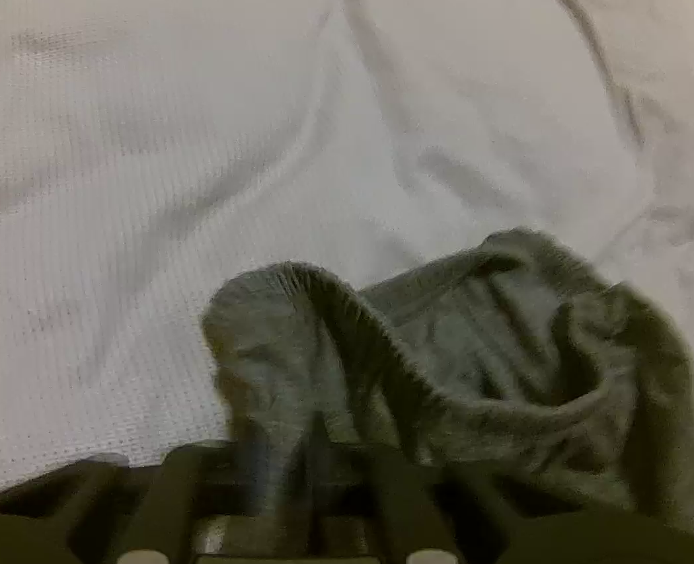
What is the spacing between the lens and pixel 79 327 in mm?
131

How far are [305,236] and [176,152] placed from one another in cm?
5.7

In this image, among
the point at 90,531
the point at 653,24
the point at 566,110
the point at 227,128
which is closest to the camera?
the point at 90,531

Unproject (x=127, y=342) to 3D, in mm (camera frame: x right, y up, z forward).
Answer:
(-66, -18, 138)

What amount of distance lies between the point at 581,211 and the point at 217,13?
0.238 m

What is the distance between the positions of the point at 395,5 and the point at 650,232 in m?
0.261

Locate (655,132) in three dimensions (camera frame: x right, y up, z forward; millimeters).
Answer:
(327, 157, 419)

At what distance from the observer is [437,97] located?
249 mm

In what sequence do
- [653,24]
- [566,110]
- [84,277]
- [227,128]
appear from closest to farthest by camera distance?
[84,277] → [227,128] → [566,110] → [653,24]

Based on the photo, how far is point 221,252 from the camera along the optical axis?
0.533ft

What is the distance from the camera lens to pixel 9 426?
11.1 cm

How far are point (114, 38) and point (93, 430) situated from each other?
5.94 inches

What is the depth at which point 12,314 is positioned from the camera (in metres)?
0.121

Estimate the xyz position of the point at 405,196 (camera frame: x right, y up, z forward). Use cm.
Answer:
(2.6, 3.8, 21.5)

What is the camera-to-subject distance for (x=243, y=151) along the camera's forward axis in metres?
0.179

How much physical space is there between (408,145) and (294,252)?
8.8 centimetres

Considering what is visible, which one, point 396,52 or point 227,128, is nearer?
point 227,128

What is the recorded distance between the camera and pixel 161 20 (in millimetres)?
177

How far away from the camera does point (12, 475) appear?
0.106 metres

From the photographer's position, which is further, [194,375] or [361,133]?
[361,133]

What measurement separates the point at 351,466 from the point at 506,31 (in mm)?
343

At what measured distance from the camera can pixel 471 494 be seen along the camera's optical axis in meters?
0.076

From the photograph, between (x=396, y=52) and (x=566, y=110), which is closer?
(x=396, y=52)
